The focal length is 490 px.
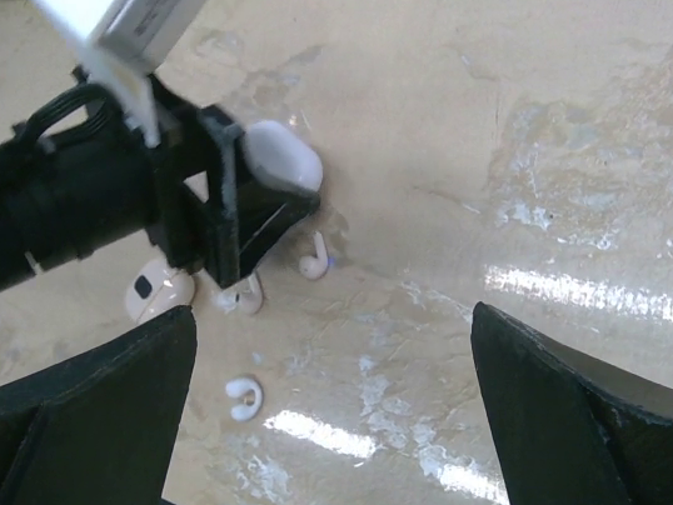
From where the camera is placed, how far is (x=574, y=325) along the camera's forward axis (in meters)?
0.258

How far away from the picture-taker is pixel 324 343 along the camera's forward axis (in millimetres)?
310

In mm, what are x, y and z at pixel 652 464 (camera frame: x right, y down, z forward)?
(41, 28, 63)

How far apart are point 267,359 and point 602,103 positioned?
0.833 feet

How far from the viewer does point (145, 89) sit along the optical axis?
187 mm

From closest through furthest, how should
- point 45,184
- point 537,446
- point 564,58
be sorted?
1. point 537,446
2. point 45,184
3. point 564,58

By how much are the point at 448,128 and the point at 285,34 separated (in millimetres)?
156

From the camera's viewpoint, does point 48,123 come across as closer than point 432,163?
Yes

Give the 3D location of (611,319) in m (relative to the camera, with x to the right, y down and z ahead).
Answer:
(0.142, 0.035, 0.252)

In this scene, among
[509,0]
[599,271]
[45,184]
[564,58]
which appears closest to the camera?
[45,184]

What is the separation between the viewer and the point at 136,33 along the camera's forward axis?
6.87 inches

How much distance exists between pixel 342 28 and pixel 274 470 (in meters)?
0.306

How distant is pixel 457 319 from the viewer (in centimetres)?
28.2

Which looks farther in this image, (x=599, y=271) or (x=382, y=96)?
(x=382, y=96)

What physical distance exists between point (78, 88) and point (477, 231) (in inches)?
8.48

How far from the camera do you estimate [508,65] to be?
0.991ft

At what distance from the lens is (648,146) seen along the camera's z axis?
262mm

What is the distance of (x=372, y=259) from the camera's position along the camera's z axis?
31.0 cm

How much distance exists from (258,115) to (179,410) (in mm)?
279

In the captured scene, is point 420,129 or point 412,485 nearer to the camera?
point 412,485

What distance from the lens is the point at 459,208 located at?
11.61 inches

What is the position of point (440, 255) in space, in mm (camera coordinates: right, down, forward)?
(62, 2, 293)

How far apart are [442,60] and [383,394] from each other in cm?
21.5
